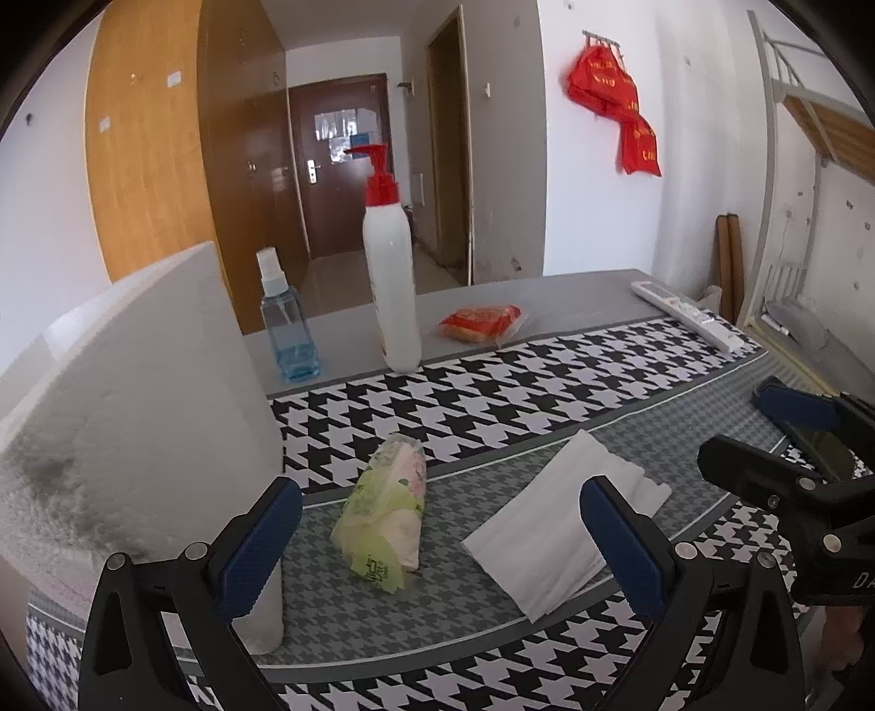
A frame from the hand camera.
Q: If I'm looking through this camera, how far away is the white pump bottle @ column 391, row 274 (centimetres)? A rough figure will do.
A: 25
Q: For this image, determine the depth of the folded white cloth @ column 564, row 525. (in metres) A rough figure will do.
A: 0.16
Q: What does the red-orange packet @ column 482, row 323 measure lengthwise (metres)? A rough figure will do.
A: 0.08
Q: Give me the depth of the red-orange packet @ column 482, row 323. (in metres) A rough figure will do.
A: 0.33
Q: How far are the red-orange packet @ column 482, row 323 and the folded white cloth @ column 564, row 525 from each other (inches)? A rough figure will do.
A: 9
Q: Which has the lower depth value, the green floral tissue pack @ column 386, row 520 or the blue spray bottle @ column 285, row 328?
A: green floral tissue pack
